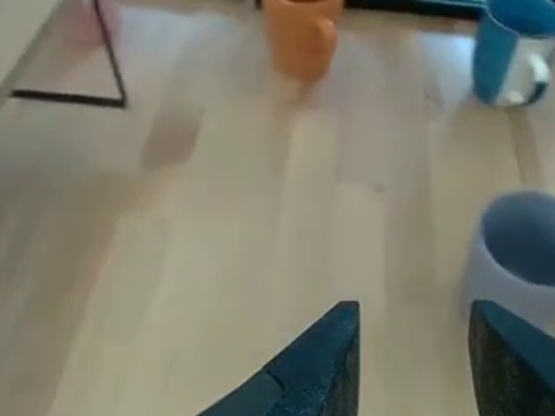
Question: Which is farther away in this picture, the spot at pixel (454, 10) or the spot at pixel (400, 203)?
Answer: the spot at pixel (454, 10)

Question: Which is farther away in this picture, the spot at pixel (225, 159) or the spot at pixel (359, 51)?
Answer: the spot at pixel (359, 51)

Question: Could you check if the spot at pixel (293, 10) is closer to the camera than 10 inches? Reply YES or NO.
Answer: NO

